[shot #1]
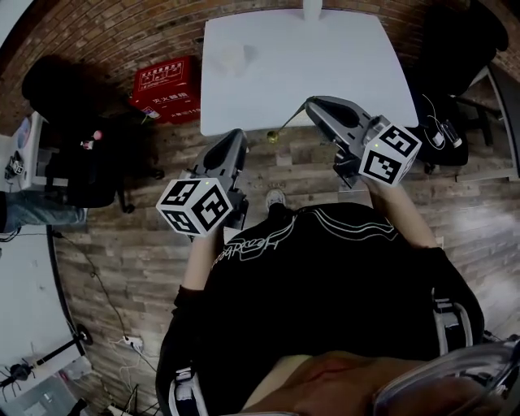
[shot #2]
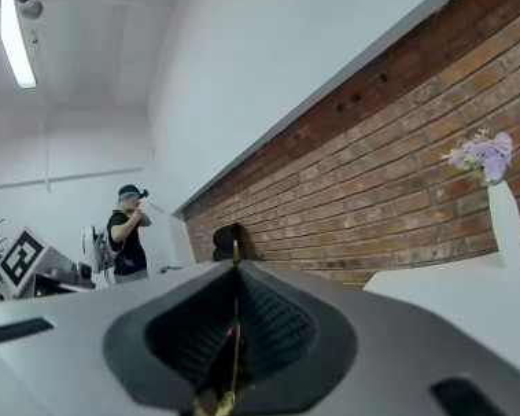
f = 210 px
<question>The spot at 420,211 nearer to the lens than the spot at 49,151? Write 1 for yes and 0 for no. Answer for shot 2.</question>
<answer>1</answer>
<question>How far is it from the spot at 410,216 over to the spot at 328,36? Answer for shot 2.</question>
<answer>0.655 m</answer>
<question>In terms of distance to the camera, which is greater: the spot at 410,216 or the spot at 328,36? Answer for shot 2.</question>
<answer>The spot at 410,216</answer>
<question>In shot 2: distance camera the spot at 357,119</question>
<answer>0.692 m</answer>
